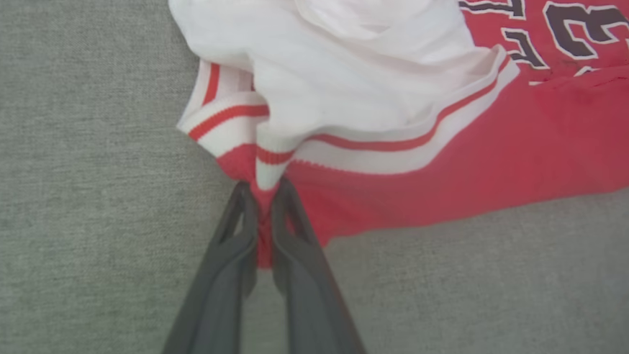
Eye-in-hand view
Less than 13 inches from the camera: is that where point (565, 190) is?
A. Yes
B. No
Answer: A
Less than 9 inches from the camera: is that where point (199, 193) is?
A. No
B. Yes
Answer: B
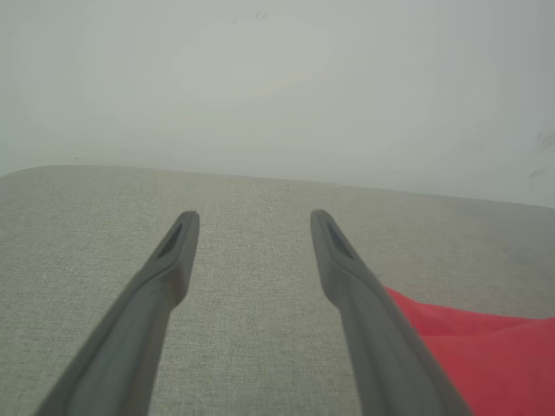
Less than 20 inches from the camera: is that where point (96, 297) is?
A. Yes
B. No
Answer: A
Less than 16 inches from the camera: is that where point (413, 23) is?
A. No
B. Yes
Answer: A
